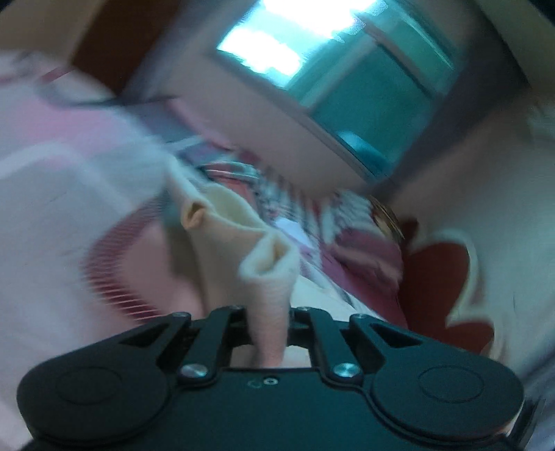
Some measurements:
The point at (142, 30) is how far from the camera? about 51.1 inches
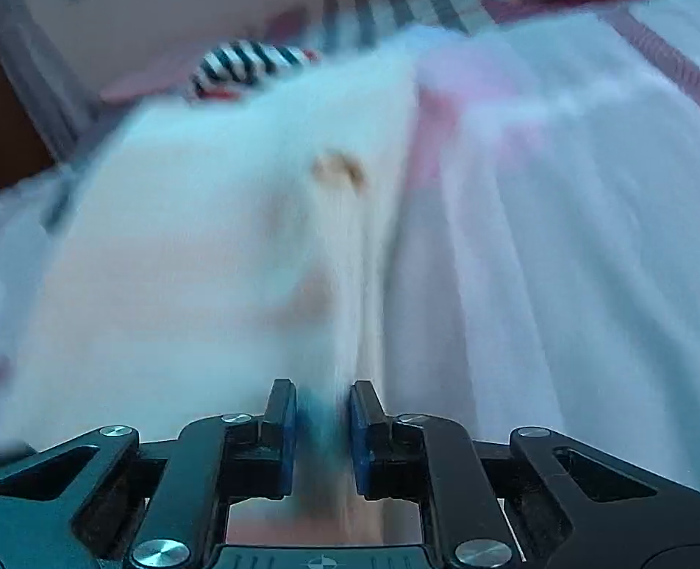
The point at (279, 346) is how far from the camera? about 6.5 inches
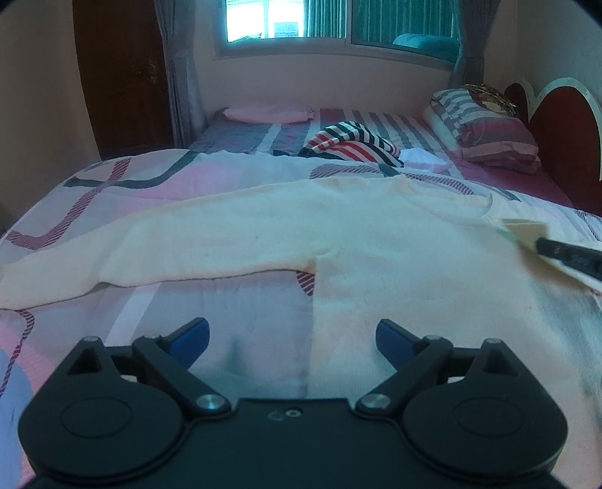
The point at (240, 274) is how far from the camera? about 10.0 inches
